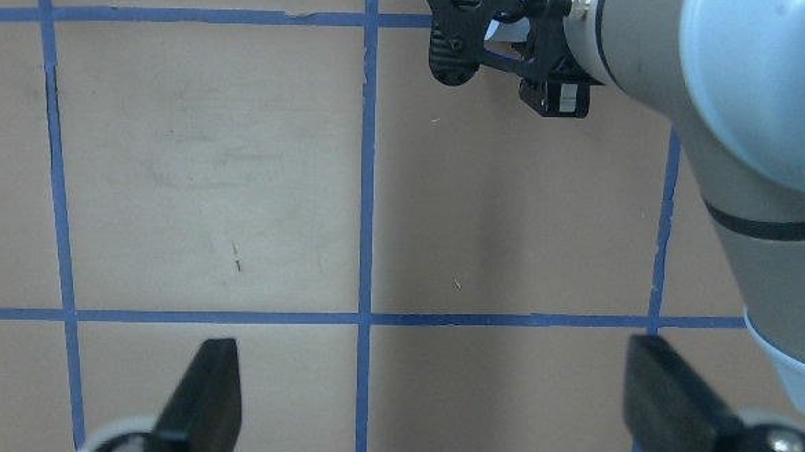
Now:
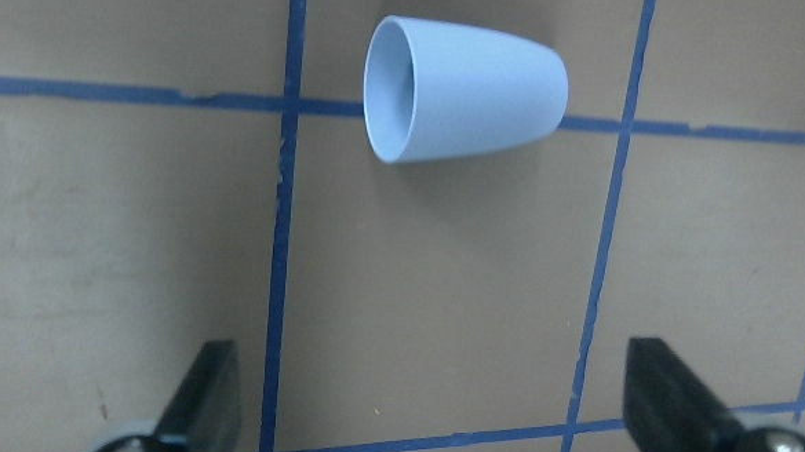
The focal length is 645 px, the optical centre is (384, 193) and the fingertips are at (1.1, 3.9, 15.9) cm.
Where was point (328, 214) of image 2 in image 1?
[407, 109]
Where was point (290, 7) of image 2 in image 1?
out of view
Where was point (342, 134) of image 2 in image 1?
[415, 42]
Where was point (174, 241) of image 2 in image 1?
[285, 131]
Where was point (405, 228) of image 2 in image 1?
[476, 122]
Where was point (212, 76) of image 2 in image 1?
out of view
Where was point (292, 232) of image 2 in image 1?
[377, 124]
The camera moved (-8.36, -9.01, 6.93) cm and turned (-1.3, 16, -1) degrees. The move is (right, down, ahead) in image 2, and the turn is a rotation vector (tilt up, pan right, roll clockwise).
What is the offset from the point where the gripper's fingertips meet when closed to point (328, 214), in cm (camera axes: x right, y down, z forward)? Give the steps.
Match in image 1: (407, 109)
Lens distortion: small
With the camera's turn undone = (407, 109) rotated by (1.3, -16, 1) degrees = (225, 90)
Shift in y = 90 - 214 = -124 px
Pixels from centre = 90 - 193 = -103 px
Depth = (focal length * move down - pixels from centre * move ahead) / shift = (645 * (-9.01) - (-103) * 6.93) / (-124) = (-5811.45 - (-713.79)) / (-124) = -5097.66 / (-124) = 41.1 cm
Right of the camera = (x - centre x) * depth / focal length = (328 - 384) * 41.1 / 645 = -3.6 cm
Down from the camera = (y - centre y) * depth / focal length = (214 - 193) * 41.1 / 645 = 1.3 cm
From the fingertips = (right, down, depth) - fingertips = (-3.6, 1.3, 41.1) - (1.1, 3.9, 15.9) = (-4.7, -2.6, 25.2) cm
Between the fingers? no
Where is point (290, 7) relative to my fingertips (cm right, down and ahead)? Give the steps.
Match in image 1: out of view, so can't triangulate
Depth: about 37.4 cm
Right of the camera = (x - centre x) * depth / focal length = (290 - 384) * 37.4 / 645 = -5.5 cm
Down from the camera = (y - centre y) * depth / focal length = (7 - 193) * 37.4 / 645 = -10.8 cm
From the fingertips = (right, down, depth) - fingertips = (-5.5, -10.8, 37.4) - (1.1, 3.9, 15.9) = (-6.6, -14.7, 21.5) cm
Between the fingers? no
